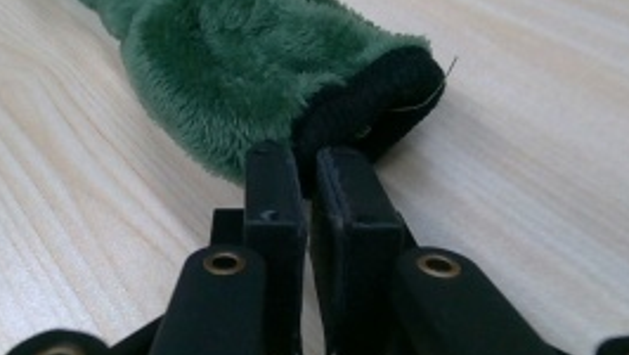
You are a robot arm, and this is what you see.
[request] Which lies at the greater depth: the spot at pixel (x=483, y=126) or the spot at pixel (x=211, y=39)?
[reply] spot at pixel (x=483, y=126)
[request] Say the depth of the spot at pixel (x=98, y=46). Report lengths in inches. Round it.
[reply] 6
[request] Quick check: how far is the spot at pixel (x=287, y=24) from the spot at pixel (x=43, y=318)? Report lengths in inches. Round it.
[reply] 4
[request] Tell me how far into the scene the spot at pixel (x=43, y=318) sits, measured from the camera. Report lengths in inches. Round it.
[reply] 5
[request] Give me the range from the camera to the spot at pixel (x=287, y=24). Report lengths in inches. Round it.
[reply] 5
